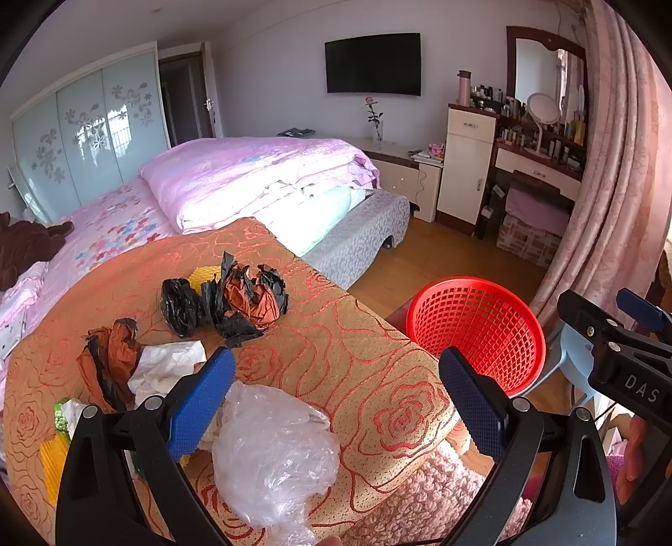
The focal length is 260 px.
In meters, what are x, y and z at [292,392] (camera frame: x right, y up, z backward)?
(-0.036, -0.093, -0.198)

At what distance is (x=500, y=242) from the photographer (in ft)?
4.43

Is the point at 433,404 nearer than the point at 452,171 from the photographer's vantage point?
Yes

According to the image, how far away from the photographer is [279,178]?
789mm

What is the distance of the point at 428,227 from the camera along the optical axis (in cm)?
156.0

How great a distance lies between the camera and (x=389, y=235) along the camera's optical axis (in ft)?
4.10

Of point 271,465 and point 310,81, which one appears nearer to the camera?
point 271,465

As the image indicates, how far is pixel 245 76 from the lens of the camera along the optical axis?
97.63 inches

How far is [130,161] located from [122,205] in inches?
87.98

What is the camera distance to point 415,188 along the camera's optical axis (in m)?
1.56

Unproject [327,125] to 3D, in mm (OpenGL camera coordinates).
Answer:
(-79, 1499, -2204)

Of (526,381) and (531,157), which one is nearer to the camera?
(526,381)

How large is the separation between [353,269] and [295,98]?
226.1 cm

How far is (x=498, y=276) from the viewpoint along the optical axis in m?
1.17

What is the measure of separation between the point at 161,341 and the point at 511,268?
1545 millimetres

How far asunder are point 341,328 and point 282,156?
0.81 metres

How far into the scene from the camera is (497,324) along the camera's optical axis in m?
0.36

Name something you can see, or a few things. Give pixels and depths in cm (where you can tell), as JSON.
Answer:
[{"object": "orange-black wrapper", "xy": [109, 357]}, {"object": "clear plastic bag", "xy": [273, 458]}, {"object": "orange rose-patterned blanket", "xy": [345, 360], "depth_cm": 22.2}]
